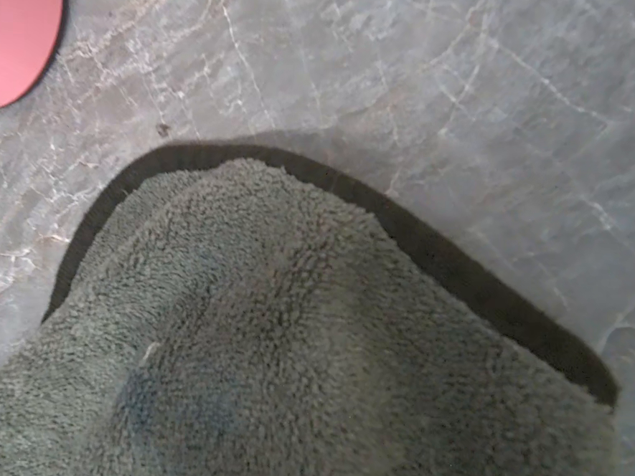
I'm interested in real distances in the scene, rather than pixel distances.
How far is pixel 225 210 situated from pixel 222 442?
0.180 feet

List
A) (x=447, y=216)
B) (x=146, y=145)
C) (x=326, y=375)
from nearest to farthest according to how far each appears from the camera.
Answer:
(x=326, y=375) → (x=447, y=216) → (x=146, y=145)

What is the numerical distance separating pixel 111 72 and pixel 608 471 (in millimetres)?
166

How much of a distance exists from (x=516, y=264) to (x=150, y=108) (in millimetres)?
113

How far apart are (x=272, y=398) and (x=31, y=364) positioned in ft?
0.260

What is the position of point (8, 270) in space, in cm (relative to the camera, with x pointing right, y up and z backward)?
(-11.8, -1.1, -16.5)

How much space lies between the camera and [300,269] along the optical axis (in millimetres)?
117

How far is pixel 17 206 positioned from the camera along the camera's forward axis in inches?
6.55

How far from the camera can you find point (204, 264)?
0.414 feet

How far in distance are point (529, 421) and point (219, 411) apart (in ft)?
0.211

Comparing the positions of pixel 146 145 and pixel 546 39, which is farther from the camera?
pixel 146 145

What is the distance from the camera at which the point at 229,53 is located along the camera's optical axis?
0.492ft

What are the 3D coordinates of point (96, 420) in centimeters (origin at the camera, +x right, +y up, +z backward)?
(-6.4, -4.9, -12.7)

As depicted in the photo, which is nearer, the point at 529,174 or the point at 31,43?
the point at 529,174

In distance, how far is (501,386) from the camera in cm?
10.8

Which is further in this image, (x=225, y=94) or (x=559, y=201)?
(x=225, y=94)

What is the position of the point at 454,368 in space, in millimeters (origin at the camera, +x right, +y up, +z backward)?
(27, -26, -111)

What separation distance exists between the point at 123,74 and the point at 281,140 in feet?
0.210

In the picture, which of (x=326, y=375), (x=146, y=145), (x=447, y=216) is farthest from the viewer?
(x=146, y=145)

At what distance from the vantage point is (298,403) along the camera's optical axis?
0.109 metres

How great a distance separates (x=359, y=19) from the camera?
14.1 centimetres

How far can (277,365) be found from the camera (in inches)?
4.43
